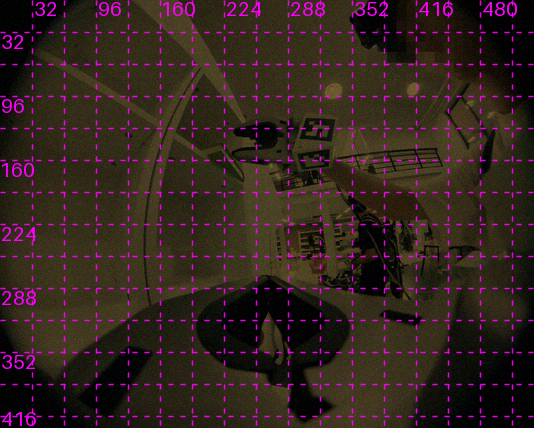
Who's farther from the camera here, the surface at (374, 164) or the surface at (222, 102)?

surface at (374, 164)

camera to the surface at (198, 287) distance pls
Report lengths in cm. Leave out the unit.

26.1

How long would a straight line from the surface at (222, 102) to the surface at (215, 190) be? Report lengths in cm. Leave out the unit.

33.0

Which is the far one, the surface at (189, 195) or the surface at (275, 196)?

surface at (275, 196)

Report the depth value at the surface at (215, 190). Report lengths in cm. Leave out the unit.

41.4

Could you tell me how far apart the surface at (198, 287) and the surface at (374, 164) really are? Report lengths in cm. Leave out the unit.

549.3

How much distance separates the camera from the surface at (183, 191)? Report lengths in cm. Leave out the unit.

39.3

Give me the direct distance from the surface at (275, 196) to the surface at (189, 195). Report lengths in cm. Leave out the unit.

148.7

